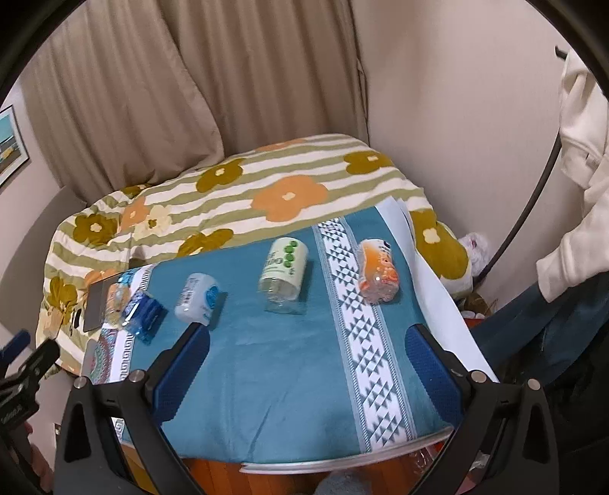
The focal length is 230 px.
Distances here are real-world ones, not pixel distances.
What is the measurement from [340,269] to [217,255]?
248 millimetres

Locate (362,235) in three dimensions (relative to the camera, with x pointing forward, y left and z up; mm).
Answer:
(430, -108, 44)

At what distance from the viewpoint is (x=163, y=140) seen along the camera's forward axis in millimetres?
1055

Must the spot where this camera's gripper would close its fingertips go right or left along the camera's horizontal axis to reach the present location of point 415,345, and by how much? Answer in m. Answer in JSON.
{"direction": "right", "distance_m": 0.055}

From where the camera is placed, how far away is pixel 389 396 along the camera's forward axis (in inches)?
9.55

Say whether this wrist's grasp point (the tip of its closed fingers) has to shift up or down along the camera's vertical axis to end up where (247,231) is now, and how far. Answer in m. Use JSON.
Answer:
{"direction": "up", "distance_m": 0.128}

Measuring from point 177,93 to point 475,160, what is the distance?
1.386 metres

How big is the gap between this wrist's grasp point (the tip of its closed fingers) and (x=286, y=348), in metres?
0.205

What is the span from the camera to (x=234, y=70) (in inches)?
36.39

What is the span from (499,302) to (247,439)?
83.8 centimetres

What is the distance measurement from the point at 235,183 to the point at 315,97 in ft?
2.674

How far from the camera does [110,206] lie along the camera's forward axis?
1050mm

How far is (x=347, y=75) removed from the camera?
3.818 feet

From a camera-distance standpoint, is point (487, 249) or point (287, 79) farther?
point (287, 79)

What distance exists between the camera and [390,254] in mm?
334

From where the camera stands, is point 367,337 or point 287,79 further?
point 287,79

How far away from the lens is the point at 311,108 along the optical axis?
1.284m

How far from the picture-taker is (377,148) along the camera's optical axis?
1.318 meters

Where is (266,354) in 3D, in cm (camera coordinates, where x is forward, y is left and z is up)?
(30.8, 5.4, -13.5)

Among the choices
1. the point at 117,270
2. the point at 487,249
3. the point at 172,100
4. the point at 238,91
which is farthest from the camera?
the point at 238,91

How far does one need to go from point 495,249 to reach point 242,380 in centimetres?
80.1

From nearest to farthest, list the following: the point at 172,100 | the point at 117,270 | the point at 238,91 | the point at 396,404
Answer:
the point at 396,404 → the point at 117,270 → the point at 172,100 → the point at 238,91

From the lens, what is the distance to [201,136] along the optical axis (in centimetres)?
109.8

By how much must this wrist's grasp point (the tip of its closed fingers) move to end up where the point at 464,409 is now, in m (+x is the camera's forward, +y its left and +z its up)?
(-0.075, -0.055, -0.017)

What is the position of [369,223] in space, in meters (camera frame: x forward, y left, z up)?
(0.450, -0.128, 0.070)

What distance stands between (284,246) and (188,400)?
28.0 cm

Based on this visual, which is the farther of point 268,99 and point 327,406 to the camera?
point 268,99
